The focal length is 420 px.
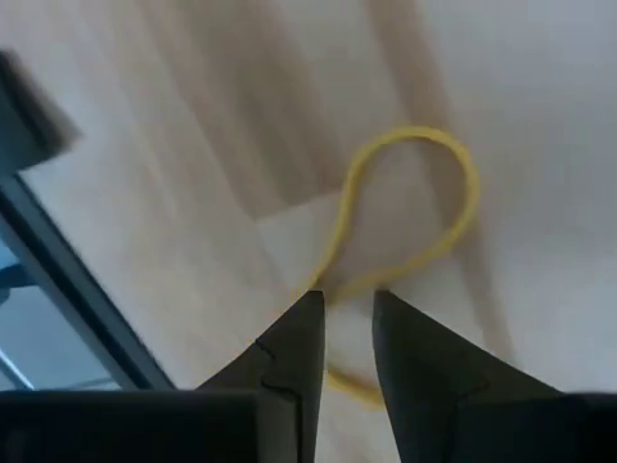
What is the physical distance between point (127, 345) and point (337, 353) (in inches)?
2.73

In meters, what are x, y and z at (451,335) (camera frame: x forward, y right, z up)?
(0.079, 0.027, -0.020)

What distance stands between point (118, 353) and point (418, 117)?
12.0cm

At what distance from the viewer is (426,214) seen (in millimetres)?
107

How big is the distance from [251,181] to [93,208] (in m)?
0.050

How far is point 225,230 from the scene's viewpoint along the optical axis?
4.63 inches

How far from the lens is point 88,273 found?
13.4 centimetres

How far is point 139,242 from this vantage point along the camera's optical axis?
124 mm

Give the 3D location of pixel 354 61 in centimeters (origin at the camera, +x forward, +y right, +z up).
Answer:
(9.2, 1.0, 3.7)

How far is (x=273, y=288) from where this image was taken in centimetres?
12.5

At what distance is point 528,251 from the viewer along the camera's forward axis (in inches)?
4.23

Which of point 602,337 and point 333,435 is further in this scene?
point 333,435

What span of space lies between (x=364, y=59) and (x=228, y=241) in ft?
0.197

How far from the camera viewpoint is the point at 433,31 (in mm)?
87

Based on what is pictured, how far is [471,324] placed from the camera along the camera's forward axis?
121 mm

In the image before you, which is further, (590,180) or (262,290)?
(262,290)

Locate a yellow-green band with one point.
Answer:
(402, 220)

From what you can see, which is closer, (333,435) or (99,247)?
(99,247)
